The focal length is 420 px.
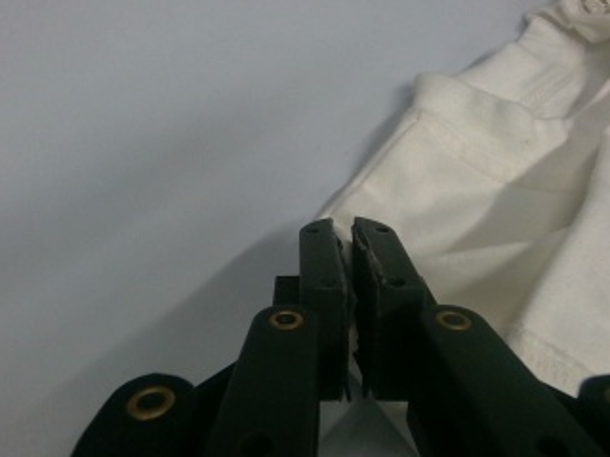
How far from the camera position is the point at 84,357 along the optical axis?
9.7 centimetres

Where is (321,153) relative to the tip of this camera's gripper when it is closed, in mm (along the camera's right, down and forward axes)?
(-5, -31, 18)

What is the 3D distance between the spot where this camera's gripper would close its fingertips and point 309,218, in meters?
0.015

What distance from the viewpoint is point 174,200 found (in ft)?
0.384

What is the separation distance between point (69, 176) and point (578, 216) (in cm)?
13.4

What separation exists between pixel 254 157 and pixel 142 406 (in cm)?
8.5

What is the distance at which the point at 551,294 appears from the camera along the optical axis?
0.089 meters

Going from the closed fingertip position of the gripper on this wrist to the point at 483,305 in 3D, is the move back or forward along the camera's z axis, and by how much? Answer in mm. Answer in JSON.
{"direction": "back", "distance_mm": 19}

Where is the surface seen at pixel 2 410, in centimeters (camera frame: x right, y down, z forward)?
(-6.6, 4.0, 9.0)

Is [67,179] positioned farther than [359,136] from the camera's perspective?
No

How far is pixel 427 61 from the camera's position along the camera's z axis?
0.156 metres

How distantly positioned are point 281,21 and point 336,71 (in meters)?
0.029

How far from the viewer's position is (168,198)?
11.7cm

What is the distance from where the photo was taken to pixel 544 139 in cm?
12.1

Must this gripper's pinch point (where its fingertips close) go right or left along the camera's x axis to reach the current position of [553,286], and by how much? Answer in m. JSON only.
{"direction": "right", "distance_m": 0.044}

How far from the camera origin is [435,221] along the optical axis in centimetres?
10.3

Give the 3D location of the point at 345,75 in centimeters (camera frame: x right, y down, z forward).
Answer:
(1.5, -5.5, 14.7)

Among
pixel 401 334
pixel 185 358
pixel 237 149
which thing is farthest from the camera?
pixel 237 149

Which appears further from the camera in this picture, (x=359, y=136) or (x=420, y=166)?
(x=359, y=136)

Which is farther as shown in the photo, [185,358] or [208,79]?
[208,79]

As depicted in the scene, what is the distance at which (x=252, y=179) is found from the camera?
12.4 centimetres

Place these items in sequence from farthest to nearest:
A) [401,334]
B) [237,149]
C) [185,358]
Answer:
1. [237,149]
2. [185,358]
3. [401,334]

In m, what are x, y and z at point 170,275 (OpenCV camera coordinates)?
(-0.035, 0.012, 0.108)

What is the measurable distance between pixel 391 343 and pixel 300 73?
0.342ft

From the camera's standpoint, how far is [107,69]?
0.132 metres

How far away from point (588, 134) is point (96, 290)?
14.9cm

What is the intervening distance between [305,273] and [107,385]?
56 millimetres
